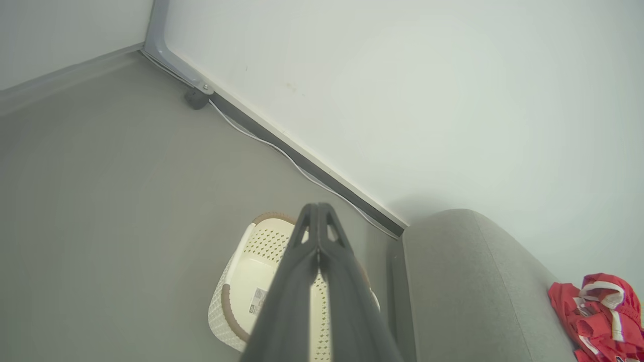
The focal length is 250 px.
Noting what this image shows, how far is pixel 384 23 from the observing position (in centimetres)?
56.6

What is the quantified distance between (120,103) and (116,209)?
30.1cm

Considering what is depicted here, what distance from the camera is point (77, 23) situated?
0.42 metres

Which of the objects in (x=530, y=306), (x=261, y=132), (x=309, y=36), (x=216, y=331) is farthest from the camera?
(x=261, y=132)

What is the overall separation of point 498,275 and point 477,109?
43.1 cm

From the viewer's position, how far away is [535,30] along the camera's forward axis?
51.6 centimetres

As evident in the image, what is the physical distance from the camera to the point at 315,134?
79.8 cm

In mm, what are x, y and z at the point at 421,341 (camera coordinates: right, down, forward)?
(228, 342, 558)

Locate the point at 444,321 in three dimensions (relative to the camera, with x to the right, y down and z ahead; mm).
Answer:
(273, 290, 544)

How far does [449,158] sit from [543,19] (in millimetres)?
392

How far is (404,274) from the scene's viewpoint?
0.72 metres

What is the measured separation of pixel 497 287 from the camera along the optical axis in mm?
521

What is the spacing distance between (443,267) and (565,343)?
0.885 ft

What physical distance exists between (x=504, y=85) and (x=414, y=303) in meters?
0.61

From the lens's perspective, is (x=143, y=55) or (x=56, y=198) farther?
(x=143, y=55)

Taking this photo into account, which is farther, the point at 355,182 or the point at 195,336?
the point at 355,182

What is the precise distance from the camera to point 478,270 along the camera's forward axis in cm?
56.5

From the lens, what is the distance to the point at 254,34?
62.8 cm

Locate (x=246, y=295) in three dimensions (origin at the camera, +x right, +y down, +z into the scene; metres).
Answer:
(-0.161, 0.214, 0.510)

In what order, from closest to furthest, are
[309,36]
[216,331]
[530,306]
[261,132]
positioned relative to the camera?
[216,331] → [530,306] → [309,36] → [261,132]

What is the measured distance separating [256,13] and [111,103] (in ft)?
1.37

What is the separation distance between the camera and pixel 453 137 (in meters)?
0.72

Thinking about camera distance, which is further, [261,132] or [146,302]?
[261,132]
